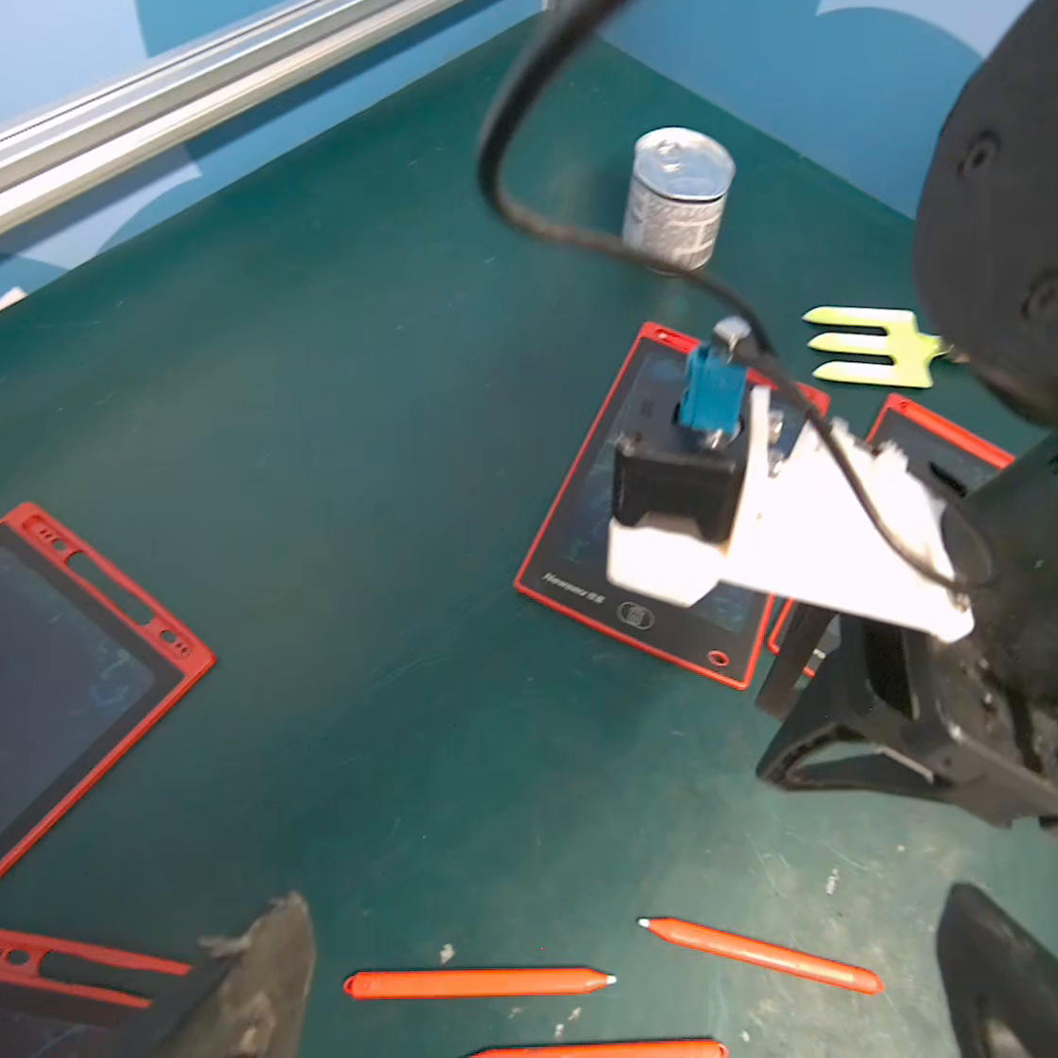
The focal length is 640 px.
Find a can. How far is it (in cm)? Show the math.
Position in the image: (683, 171)
Endpoints: (630, 182), (723, 209)
Apparent span = √((723 − 630)² + (209 − 182)²) = 97 px
Physical span ≈ 6.8 cm
Distance from the camera = focal length × physical span ÷ apparent span = 640 × 6.8 ÷ 97 = 44.9 cm
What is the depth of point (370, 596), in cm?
34.7
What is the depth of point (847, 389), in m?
0.460
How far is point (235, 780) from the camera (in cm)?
30.0
